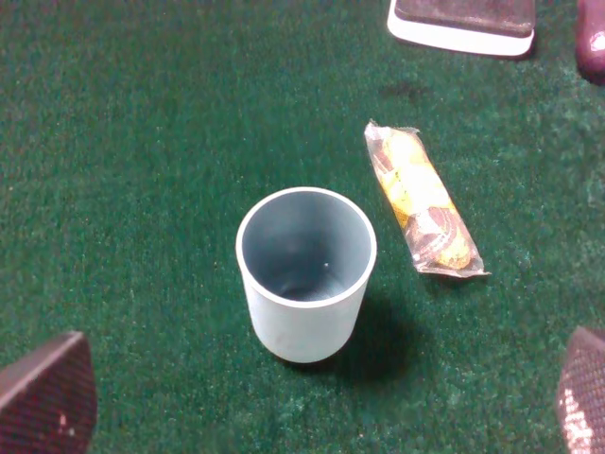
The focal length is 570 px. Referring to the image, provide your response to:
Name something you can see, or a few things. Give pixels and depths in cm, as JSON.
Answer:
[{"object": "tumbler", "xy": [305, 273], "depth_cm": 38.2}]

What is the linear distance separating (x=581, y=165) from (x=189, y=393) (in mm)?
347

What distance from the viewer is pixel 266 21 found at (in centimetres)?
54.1

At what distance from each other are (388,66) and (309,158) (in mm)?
128

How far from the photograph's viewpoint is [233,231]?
0.420m

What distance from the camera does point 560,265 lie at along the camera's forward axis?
0.414 meters

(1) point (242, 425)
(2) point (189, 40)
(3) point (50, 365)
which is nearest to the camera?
(3) point (50, 365)

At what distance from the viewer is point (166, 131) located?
0.467m

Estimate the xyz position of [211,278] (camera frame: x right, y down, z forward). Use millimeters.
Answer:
(-67, 33, 398)

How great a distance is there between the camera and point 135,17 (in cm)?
53.7

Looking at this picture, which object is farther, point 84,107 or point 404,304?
point 84,107

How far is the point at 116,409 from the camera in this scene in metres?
0.350

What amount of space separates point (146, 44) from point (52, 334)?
27.6 cm

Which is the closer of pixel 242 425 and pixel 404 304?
pixel 242 425

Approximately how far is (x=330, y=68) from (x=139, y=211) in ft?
0.697

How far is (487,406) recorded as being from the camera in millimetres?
359

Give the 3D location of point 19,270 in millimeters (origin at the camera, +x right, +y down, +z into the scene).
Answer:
(-197, 28, 396)

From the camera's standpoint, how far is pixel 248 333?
1.242 feet
